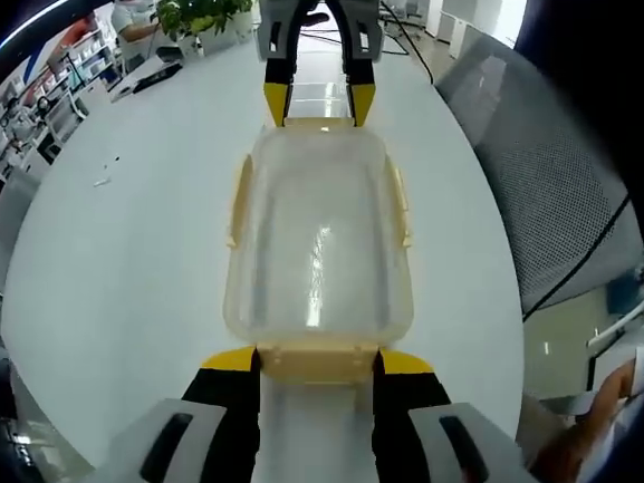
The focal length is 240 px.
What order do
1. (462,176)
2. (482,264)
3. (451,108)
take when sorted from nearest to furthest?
(482,264), (462,176), (451,108)

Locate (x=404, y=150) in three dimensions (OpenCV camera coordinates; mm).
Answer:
(102, -112, 263)

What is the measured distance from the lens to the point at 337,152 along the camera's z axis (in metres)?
0.185

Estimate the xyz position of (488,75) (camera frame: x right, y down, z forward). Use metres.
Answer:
(0.290, -0.288, 0.254)

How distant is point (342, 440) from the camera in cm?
13.6

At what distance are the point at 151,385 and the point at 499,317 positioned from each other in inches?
13.43

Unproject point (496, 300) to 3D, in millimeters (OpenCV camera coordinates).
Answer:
(171, 58, 180)

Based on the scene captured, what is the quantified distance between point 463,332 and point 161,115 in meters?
0.578

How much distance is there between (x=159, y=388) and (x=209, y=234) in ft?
0.538

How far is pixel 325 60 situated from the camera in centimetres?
39.8

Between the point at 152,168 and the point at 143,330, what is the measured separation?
226mm

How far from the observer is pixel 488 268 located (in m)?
0.195

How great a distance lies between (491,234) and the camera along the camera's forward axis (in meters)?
0.212

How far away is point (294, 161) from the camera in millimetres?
181

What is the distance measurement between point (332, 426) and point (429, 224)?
202mm

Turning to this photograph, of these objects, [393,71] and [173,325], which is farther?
[393,71]

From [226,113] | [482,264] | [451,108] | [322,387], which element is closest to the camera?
[322,387]

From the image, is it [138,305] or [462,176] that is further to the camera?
[462,176]

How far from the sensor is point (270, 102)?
167 millimetres

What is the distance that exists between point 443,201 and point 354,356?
197 millimetres

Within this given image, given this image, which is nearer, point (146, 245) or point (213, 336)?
point (213, 336)

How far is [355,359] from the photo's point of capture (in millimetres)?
106

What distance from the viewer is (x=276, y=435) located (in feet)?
0.452
